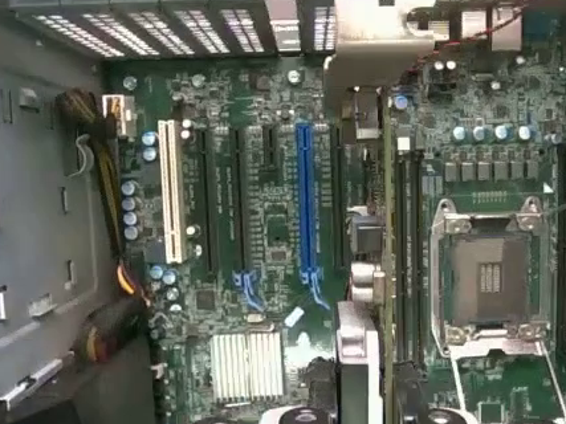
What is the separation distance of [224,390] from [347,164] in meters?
0.166

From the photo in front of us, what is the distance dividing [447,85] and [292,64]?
97 mm

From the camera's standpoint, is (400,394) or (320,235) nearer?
(400,394)

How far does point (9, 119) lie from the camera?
0.781ft

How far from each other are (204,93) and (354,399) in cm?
24.4

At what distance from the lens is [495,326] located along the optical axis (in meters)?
0.328

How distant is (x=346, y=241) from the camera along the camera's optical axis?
32.9cm

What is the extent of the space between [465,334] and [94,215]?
24.1 cm

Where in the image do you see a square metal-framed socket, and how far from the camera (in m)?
(488, 280), 0.327 m

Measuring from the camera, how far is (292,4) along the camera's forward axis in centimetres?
22.9

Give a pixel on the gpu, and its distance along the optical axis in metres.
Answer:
[359,353], 0.138 metres

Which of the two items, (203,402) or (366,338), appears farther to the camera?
(203,402)

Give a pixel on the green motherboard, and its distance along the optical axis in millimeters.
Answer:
[240,239], 335 millimeters

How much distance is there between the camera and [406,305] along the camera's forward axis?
0.331 meters

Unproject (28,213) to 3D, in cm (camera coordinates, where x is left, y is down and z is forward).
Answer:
(11.7, 0.1, 25.1)

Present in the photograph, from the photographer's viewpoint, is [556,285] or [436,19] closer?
[436,19]

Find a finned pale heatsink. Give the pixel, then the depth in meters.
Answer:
[248, 366], 0.339 meters

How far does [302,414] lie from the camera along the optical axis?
0.110m

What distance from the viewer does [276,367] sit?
0.338 meters

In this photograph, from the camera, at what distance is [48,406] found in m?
0.226

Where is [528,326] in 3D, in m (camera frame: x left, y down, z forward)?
(-0.160, 0.075, 0.325)
